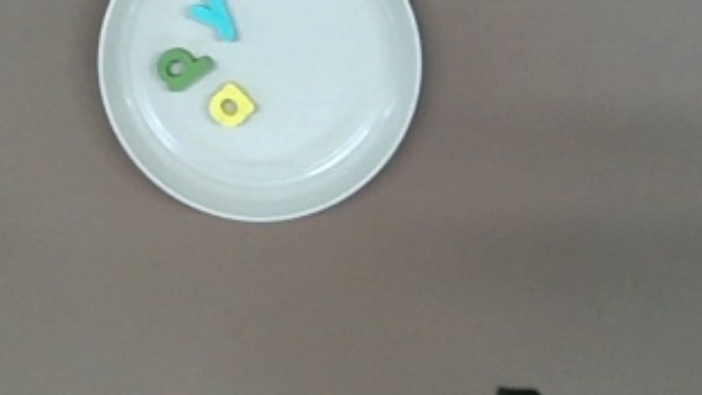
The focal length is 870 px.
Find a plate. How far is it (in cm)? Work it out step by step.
Location: (261, 52)
Opposite edges: (99, 62), (420, 62)
Apparent size = 420 − 99 = 321 px
Real size ≈ 19.9 cm
Distance = focal length × real size ÷ apparent size = 870 × 19.9 ÷ 321 = 53.9 cm
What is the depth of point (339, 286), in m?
0.593
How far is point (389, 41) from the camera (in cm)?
54.6
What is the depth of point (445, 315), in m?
0.600
